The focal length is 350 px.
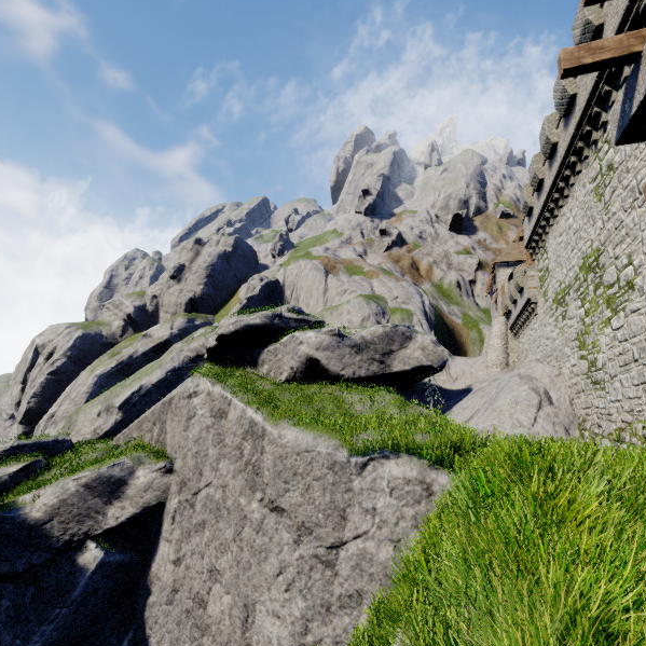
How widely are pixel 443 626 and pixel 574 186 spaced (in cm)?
2095

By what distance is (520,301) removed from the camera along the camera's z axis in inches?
1141

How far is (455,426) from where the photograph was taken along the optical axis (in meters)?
17.4

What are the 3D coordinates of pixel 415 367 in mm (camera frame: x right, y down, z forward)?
(7524, 3563, 28066)

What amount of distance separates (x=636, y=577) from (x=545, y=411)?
16.8 metres

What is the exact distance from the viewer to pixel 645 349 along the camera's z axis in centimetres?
1163

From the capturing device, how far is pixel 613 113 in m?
8.40

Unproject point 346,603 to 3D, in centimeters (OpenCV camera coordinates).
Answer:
(93, 1106, 1369)

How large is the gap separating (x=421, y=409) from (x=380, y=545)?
31.1 ft

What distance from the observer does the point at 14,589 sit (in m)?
20.3

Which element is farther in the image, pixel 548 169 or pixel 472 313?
pixel 472 313

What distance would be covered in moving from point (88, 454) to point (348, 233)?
6439cm

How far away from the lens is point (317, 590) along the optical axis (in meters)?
14.5

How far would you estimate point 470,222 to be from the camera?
7925 centimetres

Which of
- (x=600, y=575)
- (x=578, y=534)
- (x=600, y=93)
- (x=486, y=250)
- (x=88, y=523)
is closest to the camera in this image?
(x=600, y=575)

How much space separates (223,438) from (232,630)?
9255mm

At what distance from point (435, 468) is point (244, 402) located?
11.8 meters

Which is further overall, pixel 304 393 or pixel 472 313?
pixel 472 313

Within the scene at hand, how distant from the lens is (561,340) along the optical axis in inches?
799

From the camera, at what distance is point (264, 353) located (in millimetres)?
26943

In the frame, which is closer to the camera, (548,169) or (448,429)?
(448,429)

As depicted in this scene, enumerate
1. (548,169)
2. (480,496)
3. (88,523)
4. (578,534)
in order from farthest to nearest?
(88,523)
(548,169)
(480,496)
(578,534)

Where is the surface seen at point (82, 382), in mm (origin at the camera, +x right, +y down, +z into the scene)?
(-34555, 8469, 49546)
